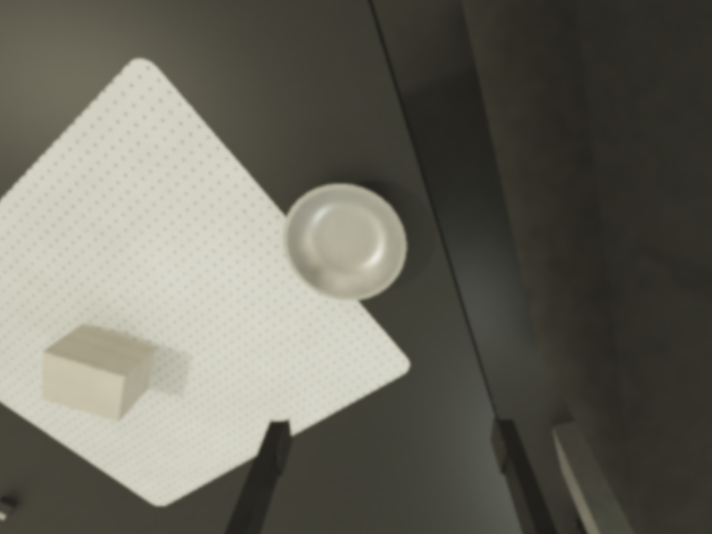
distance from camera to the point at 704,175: 0.267 meters
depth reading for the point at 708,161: 0.260 meters
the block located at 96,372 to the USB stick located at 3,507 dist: 0.296 meters
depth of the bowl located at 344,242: 0.276 meters
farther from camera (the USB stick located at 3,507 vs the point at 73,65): the USB stick located at 3,507
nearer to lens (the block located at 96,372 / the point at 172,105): the point at 172,105
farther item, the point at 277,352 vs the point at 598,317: the point at 598,317
